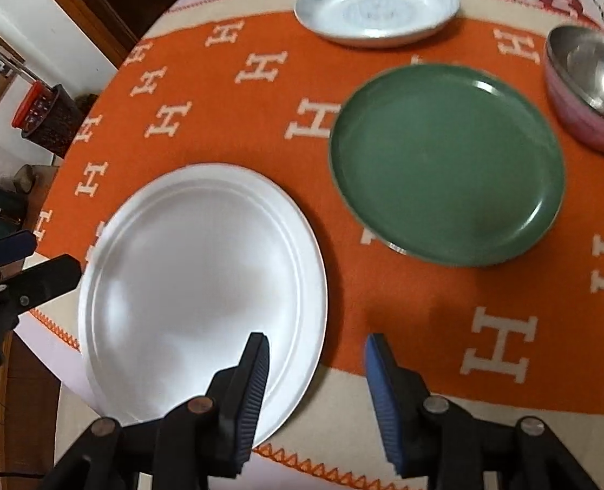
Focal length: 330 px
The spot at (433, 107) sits 0.233 m from the camera.
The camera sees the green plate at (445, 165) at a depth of 0.218 m.
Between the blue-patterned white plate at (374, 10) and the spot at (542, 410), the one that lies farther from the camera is the blue-patterned white plate at (374, 10).
